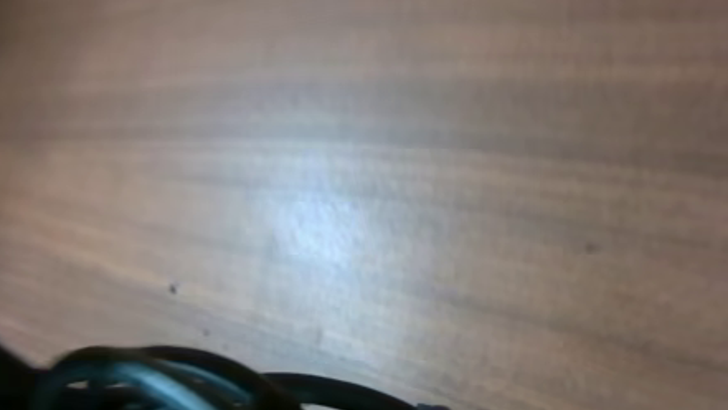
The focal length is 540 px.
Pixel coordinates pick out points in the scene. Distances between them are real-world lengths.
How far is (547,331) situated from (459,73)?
0.605 feet

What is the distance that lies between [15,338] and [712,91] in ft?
2.048

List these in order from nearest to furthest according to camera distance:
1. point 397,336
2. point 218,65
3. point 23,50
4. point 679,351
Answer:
point 679,351, point 397,336, point 218,65, point 23,50

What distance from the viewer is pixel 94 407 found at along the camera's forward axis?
0.417ft

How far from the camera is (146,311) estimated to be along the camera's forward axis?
452 mm

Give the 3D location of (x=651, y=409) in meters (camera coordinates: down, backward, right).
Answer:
(0.105, -0.272, 0.147)

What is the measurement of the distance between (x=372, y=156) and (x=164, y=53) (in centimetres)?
28.4

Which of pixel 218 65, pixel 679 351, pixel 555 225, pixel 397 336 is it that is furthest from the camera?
pixel 218 65

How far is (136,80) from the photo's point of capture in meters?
0.553

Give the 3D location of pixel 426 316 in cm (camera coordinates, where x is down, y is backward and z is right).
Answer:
(7.1, -33.9, 4.0)

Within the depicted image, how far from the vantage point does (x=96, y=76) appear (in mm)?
590

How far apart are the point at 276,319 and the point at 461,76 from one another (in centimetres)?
21.8

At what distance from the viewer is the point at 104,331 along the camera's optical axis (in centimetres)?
46.9

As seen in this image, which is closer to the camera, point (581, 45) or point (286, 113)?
point (581, 45)

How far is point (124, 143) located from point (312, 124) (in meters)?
0.225

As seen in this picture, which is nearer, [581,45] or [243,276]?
[581,45]

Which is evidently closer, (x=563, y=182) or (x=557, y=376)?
(x=557, y=376)

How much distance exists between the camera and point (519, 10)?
1.230 ft

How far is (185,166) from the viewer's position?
0.482 m

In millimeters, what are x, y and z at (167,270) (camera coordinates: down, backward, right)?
(56, -455, -170)

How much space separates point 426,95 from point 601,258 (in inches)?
6.45

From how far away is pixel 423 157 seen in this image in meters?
0.375

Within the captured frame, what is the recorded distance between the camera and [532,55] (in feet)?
1.184
